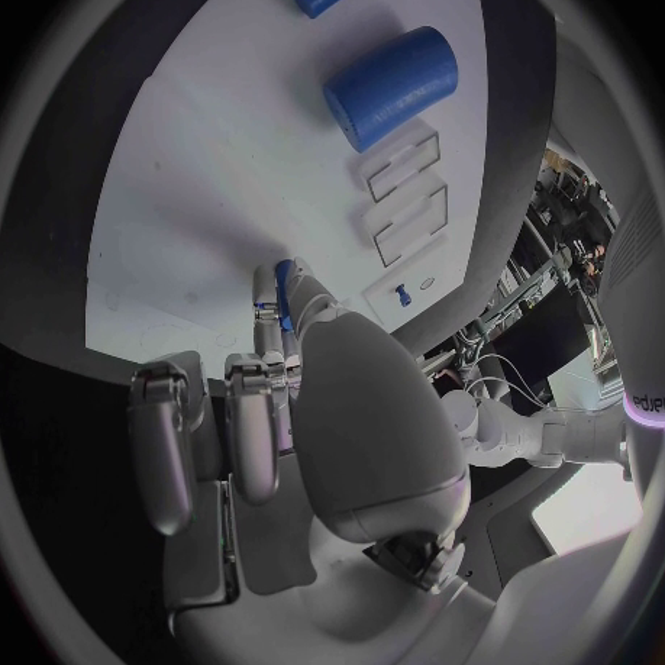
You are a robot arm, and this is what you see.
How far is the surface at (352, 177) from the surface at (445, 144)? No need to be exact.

3 inches

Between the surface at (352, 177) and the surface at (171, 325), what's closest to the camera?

the surface at (352, 177)

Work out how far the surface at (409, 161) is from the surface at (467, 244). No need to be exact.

7 inches

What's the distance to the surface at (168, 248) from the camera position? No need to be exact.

4 inches

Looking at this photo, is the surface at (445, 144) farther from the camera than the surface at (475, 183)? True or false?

false

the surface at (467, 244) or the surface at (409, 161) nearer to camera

the surface at (409, 161)

